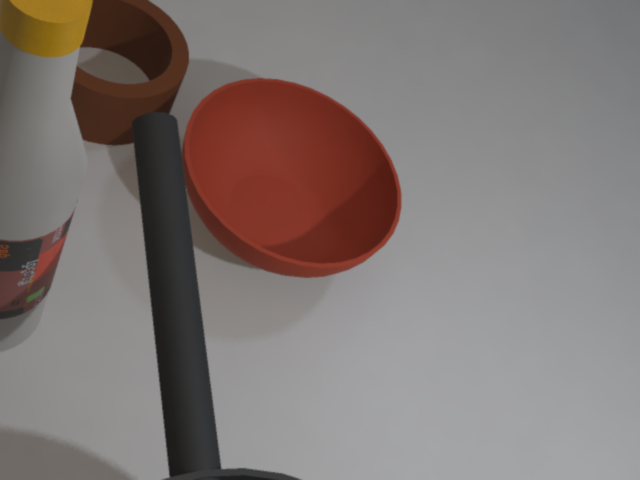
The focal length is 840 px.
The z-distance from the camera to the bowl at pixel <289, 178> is sixty centimetres.
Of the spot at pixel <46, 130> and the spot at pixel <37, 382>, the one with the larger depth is the spot at pixel <37, 382>.
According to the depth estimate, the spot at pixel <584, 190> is seventy-four centimetres from the camera.
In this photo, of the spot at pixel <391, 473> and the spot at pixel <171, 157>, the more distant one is the spot at pixel <391, 473>.
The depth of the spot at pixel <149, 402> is forty-seven centimetres.
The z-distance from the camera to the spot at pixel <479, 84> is seventy-six centimetres.
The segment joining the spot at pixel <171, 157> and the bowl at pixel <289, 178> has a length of twenty-two centimetres.
